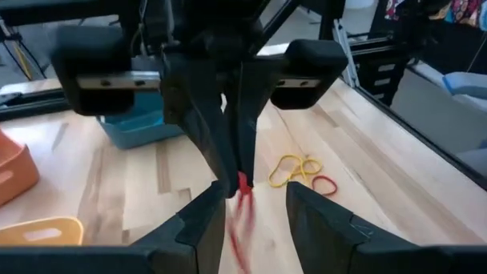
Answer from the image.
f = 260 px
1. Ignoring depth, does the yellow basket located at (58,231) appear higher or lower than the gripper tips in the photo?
Lower.
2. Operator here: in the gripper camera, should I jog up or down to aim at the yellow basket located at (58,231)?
Down.
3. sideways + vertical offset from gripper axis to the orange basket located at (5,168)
29.9 centimetres to the left, 8.2 centimetres down.
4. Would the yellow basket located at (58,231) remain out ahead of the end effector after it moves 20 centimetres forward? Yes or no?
No.
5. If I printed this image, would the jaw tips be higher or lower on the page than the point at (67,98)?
Lower.
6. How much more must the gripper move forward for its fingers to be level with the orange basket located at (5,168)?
Approximately 19.8 centimetres.
